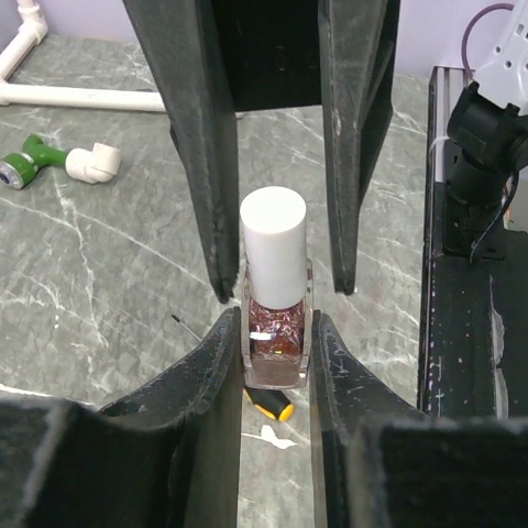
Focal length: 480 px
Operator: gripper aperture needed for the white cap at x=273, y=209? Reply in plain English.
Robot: I'd say 1.4cm.
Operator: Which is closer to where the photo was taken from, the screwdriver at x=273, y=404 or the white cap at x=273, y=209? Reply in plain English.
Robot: The white cap is closest.
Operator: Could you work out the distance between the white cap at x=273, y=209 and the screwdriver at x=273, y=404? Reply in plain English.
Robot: roughly 33.0cm
